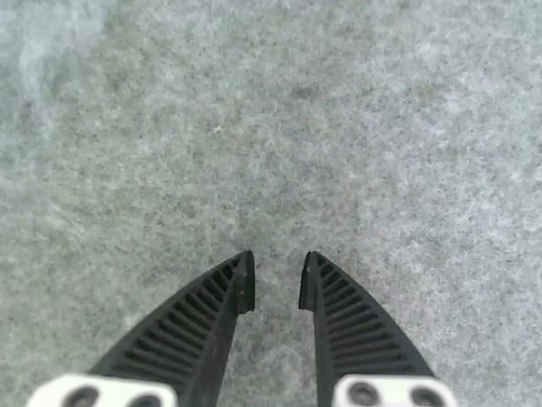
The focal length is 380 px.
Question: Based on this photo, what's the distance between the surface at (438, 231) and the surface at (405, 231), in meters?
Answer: 0.013 m

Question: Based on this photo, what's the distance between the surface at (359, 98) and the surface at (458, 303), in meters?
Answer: 0.087 m

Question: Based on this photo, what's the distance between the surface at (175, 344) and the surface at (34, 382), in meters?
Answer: 0.070 m

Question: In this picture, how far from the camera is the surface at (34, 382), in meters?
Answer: 0.122 m

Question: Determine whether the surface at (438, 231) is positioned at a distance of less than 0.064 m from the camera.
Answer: No

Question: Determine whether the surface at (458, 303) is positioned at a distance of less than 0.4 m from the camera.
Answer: Yes

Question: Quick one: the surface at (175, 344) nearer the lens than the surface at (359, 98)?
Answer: Yes

